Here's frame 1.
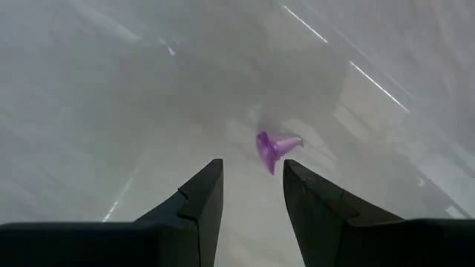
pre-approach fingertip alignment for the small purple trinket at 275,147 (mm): right: 10 and up: 6
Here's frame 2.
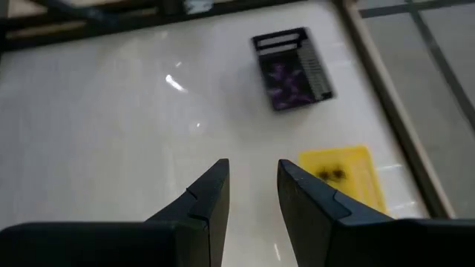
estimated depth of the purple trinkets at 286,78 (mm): 478
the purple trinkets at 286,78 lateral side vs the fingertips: right
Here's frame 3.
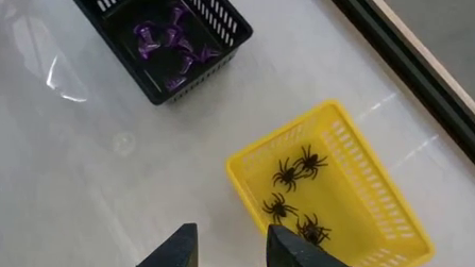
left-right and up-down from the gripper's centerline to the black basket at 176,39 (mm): left: 42 and up: 74
